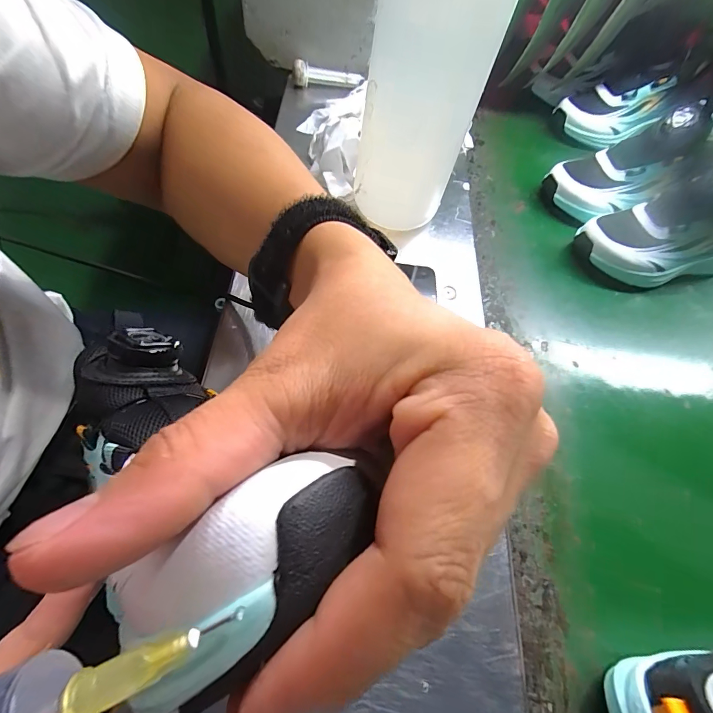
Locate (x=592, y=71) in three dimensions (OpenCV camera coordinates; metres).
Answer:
(0.358, -0.431, 0.579)

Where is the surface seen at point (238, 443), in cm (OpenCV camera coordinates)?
(-2.3, 1.7, 7.5)

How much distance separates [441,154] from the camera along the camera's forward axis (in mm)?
403

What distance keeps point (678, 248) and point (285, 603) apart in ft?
1.703

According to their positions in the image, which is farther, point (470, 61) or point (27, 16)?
point (470, 61)

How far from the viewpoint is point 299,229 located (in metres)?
0.148

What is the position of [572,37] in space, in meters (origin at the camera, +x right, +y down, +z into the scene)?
(0.285, -0.419, 0.503)

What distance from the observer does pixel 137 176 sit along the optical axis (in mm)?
256

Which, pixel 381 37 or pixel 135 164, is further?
pixel 381 37

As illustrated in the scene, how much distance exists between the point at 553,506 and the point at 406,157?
0.376 meters

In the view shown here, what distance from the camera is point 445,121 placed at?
0.352m

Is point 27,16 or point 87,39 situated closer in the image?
point 27,16

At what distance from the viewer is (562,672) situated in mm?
259

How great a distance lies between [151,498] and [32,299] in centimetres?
36.2

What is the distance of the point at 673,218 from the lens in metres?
0.414

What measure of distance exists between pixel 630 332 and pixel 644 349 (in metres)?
0.044

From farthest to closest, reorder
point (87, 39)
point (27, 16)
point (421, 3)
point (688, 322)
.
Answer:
point (688, 322) → point (421, 3) → point (87, 39) → point (27, 16)

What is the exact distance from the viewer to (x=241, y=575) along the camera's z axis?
0.068 metres

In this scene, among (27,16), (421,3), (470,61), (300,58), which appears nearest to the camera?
(27,16)

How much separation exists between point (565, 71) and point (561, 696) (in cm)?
72.6

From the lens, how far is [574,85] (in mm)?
579

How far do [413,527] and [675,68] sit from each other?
74.9 centimetres

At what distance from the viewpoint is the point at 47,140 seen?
0.623ft
